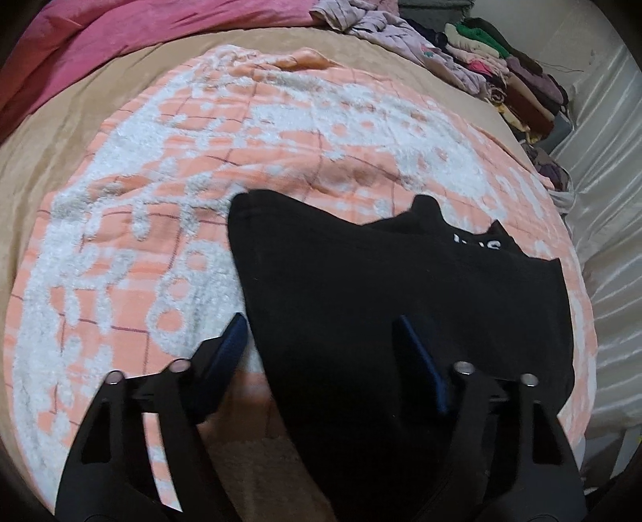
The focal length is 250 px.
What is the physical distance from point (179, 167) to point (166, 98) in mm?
144

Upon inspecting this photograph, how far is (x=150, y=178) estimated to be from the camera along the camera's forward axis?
0.464ft

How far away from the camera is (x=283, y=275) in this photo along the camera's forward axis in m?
0.135

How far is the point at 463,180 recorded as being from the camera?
280 millimetres

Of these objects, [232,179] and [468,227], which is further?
[468,227]

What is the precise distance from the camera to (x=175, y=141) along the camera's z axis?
0.584 feet

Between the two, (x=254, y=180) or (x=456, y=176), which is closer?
(x=254, y=180)

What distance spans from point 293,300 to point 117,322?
0.110m

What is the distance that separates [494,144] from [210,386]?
2.202 feet

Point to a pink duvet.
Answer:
(120,36)

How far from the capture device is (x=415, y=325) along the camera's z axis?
0.303ft

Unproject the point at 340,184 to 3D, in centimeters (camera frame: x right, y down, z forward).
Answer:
(1.6, -5.8, 19.3)

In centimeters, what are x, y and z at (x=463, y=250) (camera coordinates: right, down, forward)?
(12.1, -0.5, 18.5)

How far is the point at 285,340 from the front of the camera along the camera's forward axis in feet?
0.382

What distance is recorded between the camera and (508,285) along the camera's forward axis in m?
0.183

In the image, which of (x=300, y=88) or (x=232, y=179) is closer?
(x=232, y=179)

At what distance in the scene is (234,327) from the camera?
10.5cm

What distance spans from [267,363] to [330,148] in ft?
0.636

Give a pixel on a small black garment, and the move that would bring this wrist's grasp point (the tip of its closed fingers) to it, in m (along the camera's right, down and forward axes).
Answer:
[381,304], offset (0.034, -0.008, 0.002)

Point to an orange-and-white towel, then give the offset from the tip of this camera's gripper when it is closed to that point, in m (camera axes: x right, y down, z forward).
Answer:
[200,169], offset (-0.087, -0.098, 0.025)
